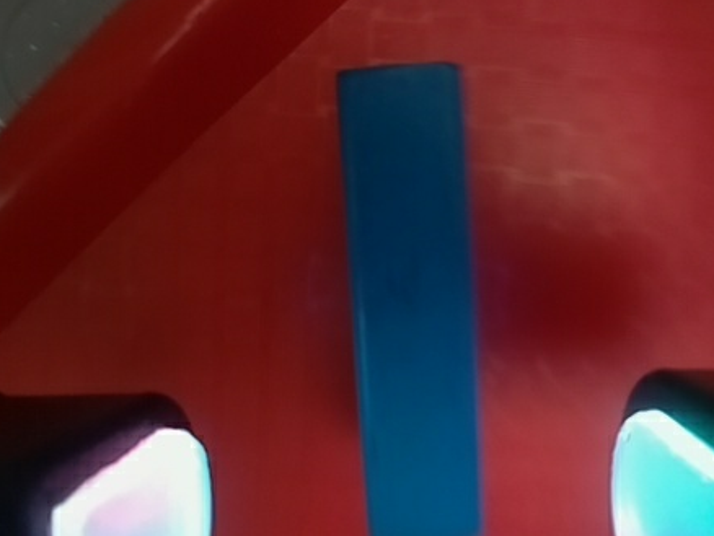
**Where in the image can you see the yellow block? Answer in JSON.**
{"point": null}

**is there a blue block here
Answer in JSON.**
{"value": true}

